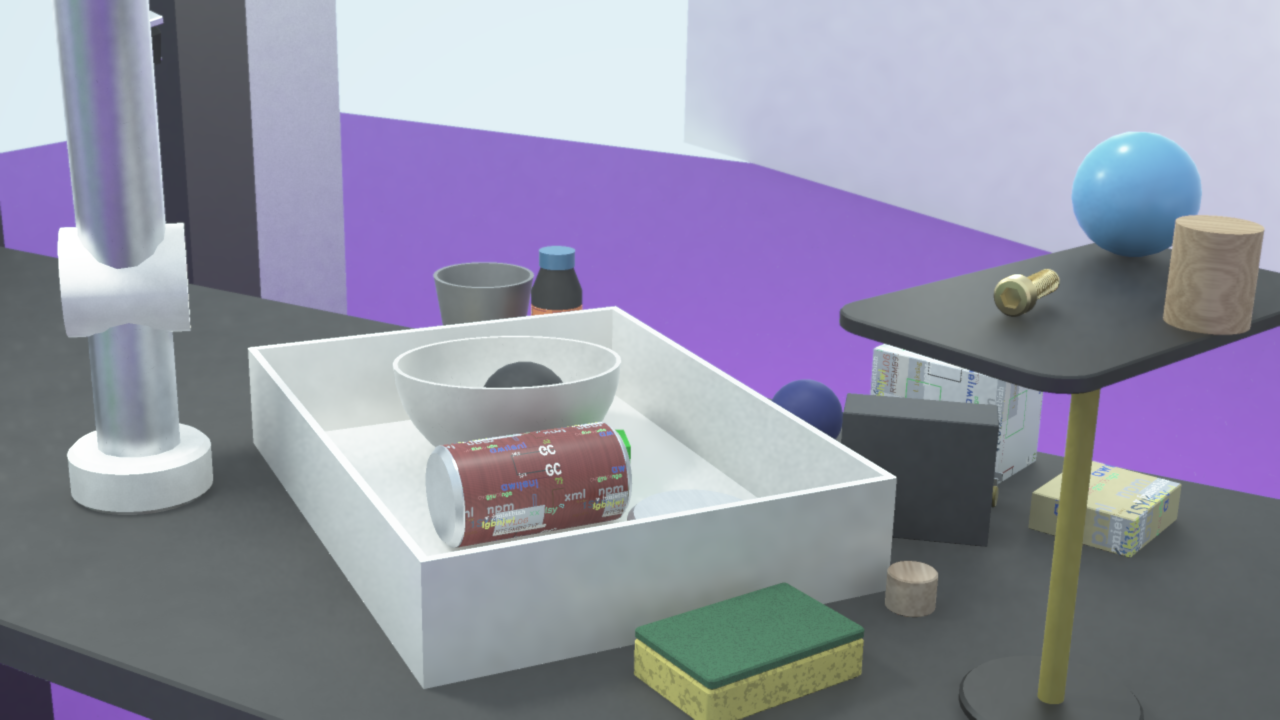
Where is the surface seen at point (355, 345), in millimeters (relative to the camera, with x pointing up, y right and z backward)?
(11, -216, -1201)

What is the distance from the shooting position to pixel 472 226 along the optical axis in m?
4.980

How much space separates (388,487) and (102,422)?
0.196 m

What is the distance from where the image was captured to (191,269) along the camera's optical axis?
2.473 metres

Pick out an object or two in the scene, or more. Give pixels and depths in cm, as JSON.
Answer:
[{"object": "cylinder", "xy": [1213, 274], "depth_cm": 71.1}, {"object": "bowl", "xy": [503, 406], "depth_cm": 106.9}]

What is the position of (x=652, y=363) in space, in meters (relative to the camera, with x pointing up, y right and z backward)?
(-0.003, 0.010, -1.234)

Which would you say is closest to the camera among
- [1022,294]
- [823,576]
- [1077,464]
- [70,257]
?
[1022,294]

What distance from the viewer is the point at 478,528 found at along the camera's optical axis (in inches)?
39.06

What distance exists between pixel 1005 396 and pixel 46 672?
655 millimetres

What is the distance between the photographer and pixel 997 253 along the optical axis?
4795 millimetres

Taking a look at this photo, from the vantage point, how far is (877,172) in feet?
17.933

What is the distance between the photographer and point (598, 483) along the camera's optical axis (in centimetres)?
102.0

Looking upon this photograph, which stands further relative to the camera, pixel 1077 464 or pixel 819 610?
pixel 819 610

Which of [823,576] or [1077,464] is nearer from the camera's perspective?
[1077,464]

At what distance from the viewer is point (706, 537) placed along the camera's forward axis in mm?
906

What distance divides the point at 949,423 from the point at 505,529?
29.3cm

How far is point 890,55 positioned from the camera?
5321 mm

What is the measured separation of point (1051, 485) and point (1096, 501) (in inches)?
1.39
